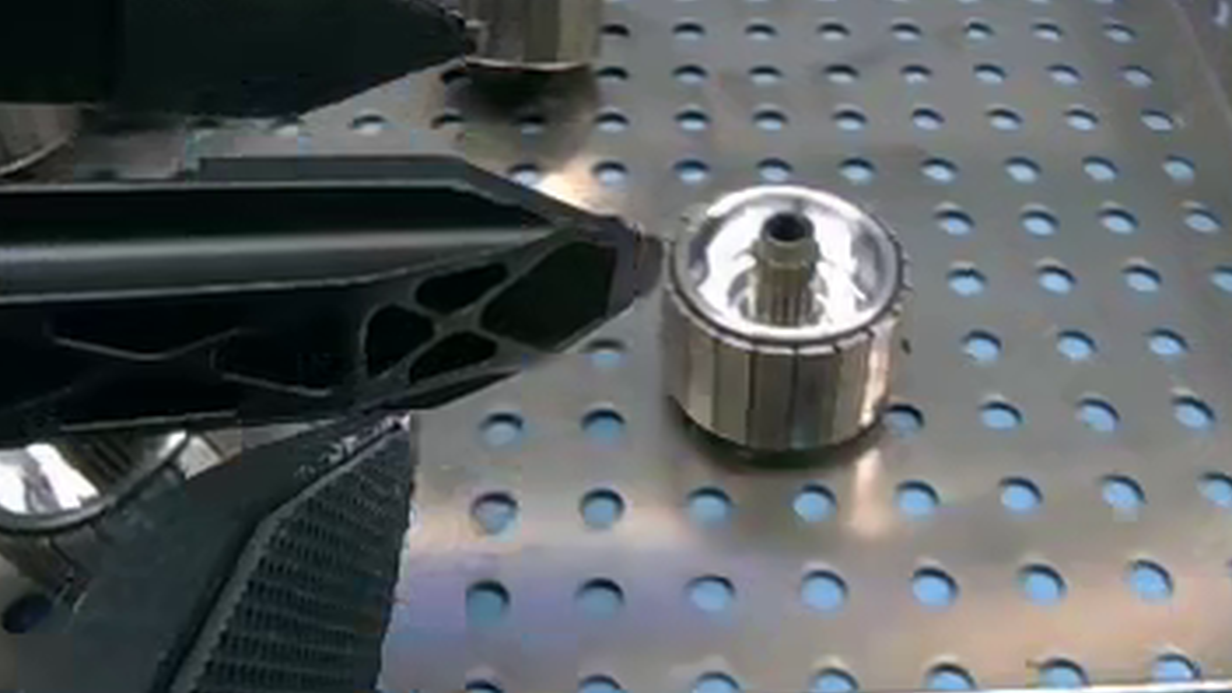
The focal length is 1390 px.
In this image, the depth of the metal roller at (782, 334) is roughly 20.0cm.
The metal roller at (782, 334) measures 3.4cm across.
